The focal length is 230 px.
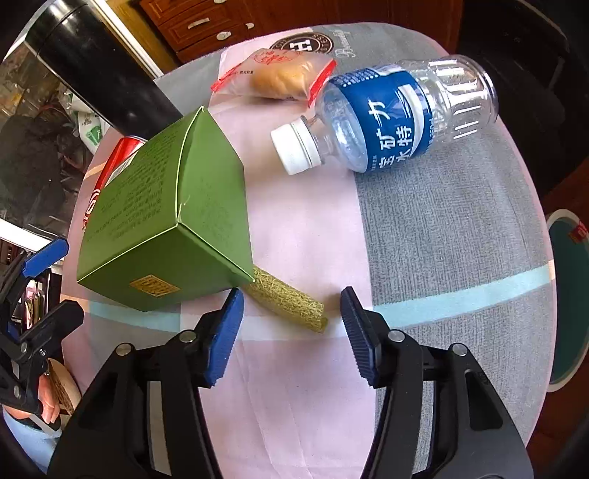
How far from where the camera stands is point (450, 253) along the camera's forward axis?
0.382 ft

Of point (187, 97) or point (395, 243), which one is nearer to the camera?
point (395, 243)

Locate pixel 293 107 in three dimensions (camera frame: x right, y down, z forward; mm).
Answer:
(2, -115, 177)

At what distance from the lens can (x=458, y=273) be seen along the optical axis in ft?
0.365

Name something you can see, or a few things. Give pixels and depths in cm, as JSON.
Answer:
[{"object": "bench", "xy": [442, 228], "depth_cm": 12.2}, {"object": "yellow-green scrap", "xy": [291, 304], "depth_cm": 11.1}]

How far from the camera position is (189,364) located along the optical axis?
0.063m

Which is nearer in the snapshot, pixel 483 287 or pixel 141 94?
pixel 483 287

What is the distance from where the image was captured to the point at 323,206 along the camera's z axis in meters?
0.146

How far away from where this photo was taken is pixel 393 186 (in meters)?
0.138

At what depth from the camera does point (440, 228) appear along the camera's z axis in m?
0.122

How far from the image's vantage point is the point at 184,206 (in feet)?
0.246

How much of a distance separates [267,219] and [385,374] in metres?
0.118

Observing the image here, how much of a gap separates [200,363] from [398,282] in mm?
111

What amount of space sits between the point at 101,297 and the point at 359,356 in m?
0.256

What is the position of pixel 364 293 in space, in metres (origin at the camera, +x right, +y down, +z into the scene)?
(0.043, 0.032, 0.124)

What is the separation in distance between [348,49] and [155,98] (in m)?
0.224

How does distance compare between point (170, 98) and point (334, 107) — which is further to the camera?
point (170, 98)

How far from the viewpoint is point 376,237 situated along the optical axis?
0.132 m
